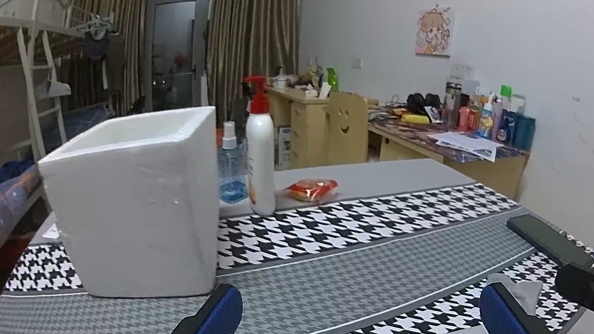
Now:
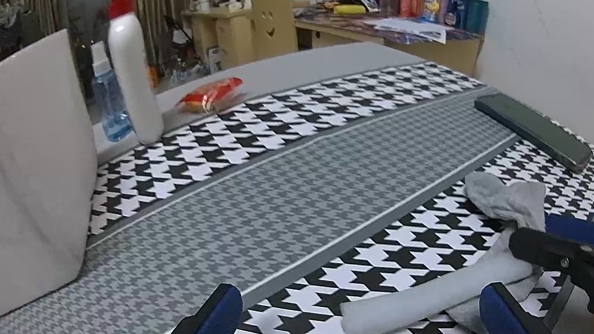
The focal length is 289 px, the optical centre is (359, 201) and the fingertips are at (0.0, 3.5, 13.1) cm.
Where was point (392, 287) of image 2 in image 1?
[434, 332]
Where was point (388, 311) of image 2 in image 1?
out of view
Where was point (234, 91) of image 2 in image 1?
[331, 191]
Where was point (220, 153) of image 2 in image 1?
[325, 237]
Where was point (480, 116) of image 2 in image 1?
[509, 233]
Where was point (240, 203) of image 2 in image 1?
[342, 273]
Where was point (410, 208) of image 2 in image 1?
[450, 292]
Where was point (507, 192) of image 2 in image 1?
[515, 288]
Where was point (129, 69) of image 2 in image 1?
[264, 158]
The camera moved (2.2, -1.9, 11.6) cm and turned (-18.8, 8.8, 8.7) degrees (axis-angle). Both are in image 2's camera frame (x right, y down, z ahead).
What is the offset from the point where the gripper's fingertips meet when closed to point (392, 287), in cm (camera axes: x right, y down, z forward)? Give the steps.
In image 1: (434, 332)
Lens distortion: too large to triangulate
Depth by eye ≈ 14.6 cm
Right of the camera ≈ 1.8 cm
Down from the camera ≈ 4.5 cm
From the fingertips = (right, down, depth) − fingertips = (1.8, 4.5, 14.6) − (0.0, 3.5, 13.1) = (1.8, 1.0, 1.5) cm
Is that point where the fingertips would close? maybe
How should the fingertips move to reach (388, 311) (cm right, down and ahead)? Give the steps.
In image 1: out of view, so can't triangulate
Depth by eye ≈ 12.8 cm
Right of the camera ≈ 1.4 cm
Down from the camera ≈ 5.2 cm
From the fingertips = (right, down, depth) − fingertips = (1.4, 5.2, 12.8) − (0.0, 3.5, 13.1) = (1.4, 1.7, -0.3) cm
Is that point where the fingertips would close? maybe
